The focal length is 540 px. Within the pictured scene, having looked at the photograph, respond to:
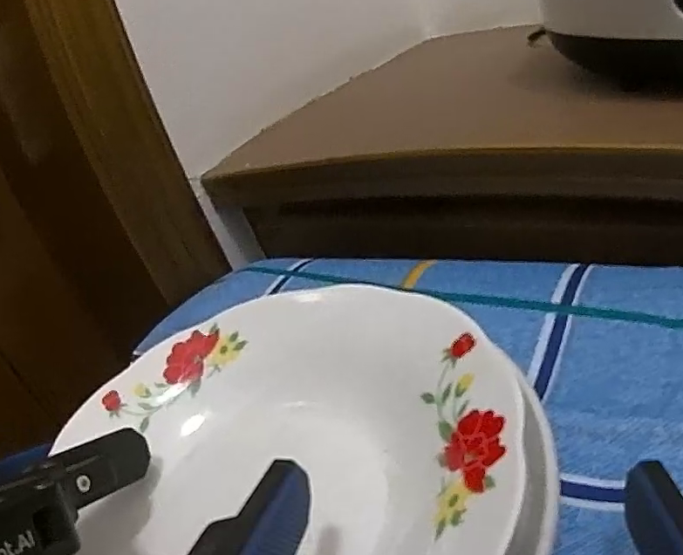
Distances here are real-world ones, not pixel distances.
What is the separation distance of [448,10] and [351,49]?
0.578 feet

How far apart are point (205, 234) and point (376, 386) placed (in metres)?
0.269

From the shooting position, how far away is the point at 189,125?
397mm

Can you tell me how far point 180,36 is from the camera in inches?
14.79

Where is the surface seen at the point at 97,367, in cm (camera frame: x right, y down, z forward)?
(-27.9, 9.2, 55.1)

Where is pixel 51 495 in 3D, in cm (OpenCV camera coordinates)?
(-7.3, 4.8, 10.8)

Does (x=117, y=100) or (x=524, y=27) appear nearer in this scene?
(x=117, y=100)

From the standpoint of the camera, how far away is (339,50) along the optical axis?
1.710 feet

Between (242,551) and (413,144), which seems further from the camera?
(413,144)

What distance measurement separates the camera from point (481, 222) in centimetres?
28.9

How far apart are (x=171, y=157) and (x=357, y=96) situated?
0.175 m

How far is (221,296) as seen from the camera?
32.1cm

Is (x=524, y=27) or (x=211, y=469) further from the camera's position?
(x=524, y=27)

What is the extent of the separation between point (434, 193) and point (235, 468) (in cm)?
18.6

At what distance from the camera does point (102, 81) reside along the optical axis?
32.7 cm

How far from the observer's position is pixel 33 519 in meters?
0.099

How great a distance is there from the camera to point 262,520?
9.5 cm

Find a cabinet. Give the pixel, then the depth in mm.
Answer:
(654, 188), 217 mm
